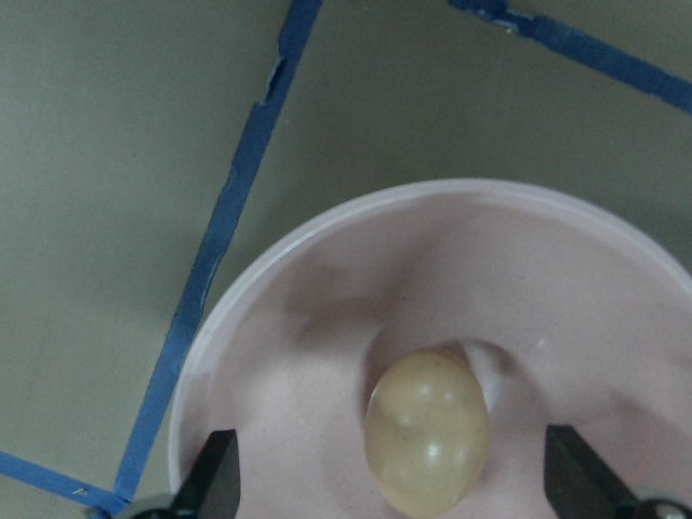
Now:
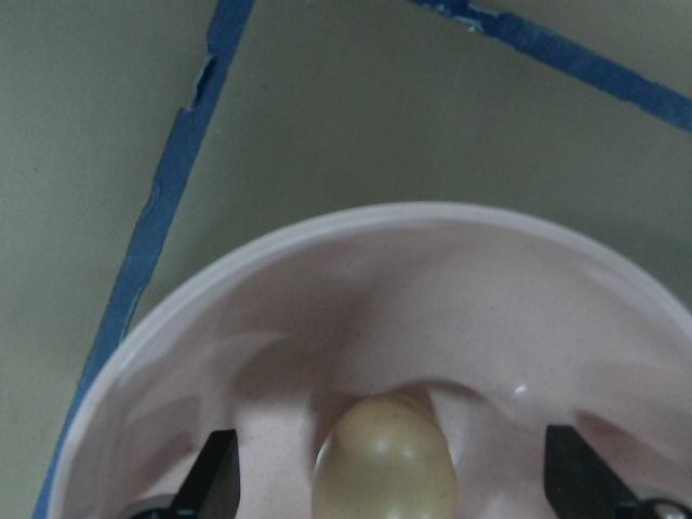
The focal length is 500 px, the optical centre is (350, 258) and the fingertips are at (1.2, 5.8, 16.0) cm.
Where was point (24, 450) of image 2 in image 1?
[121, 391]
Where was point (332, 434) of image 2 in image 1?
[379, 386]
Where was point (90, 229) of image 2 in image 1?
[178, 206]
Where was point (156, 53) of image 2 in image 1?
[235, 56]
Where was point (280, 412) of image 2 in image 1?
[336, 363]
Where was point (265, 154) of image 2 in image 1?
[326, 141]
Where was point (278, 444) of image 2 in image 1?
[334, 391]
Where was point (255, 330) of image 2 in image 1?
[316, 293]
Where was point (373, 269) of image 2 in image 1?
[418, 240]
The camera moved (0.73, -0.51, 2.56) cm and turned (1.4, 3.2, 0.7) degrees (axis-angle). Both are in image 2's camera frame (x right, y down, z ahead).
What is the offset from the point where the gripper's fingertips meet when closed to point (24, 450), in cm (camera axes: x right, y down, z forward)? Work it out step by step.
Match in image 1: (121, 391)
Lens distortion: small
With the camera's turn undone = (121, 391) rotated by (-1.4, -3.2, -0.7) degrees = (86, 411)
Shift in x = 86 - 24 = 62 px
Pixels from centre = 86 - 350 = -264 px
Depth = (focal length × move right - pixels from centre × move ahead) / shift = (500 × 0.73 - (-264) × 2.56) / 62 = (365 - (-675.84)) / 62 = 1040.84 / 62 = 16.8 cm
Right of the camera = (x - centre x) × depth / focal length = (24 - 350) × 16.8 / 500 = -11.0 cm
Down from the camera = (y - centre y) × depth / focal length = (450 - 258) × 16.8 / 500 = 6.5 cm
From the fingertips = (right, down, depth) - fingertips = (-11.0, 6.5, 16.8) - (1.2, 5.8, 16.0) = (-12.2, 0.7, 0.8) cm
Between the fingers? no
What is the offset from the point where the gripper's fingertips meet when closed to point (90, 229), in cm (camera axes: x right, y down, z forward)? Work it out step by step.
Match in image 1: (178, 206)
Lens distortion: small
With the camera's turn undone = (178, 206) rotated by (-1.4, -3.2, -0.7) degrees = (146, 220)
Shift in x = 146 - 90 = 56 px
Pixels from centre = 146 - 350 = -204 px
Depth = (focal length × move right - pixels from centre × move ahead) / shift = (500 × 0.73 - (-204) × 2.56) / 56 = (365 - (-522.24)) / 56 = 887.24 / 56 = 15.8 cm
Right of the camera = (x - centre x) × depth / focal length = (90 - 350) × 15.8 / 500 = -8.2 cm
Down from the camera = (y - centre y) × depth / focal length = (229 - 258) × 15.8 / 500 = -0.9 cm
From the fingertips = (right, down, depth) - fingertips = (-8.2, -0.9, 15.8) - (1.2, 5.8, 16.0) = (-9.4, -6.7, -0.2) cm
Between the fingers? no
